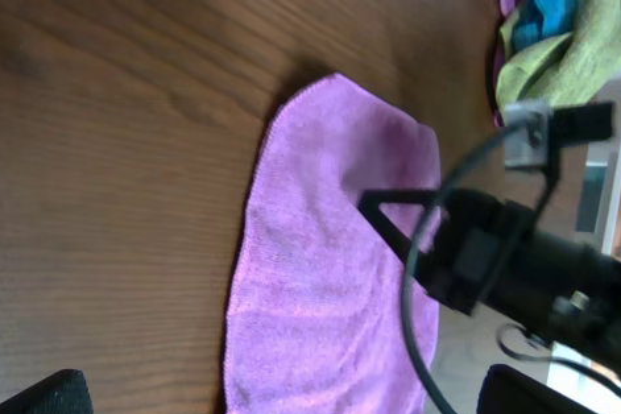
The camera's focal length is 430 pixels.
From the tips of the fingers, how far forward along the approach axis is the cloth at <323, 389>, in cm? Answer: 19.2
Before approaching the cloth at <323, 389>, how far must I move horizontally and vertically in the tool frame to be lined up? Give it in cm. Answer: right 4.0 / down 19.7
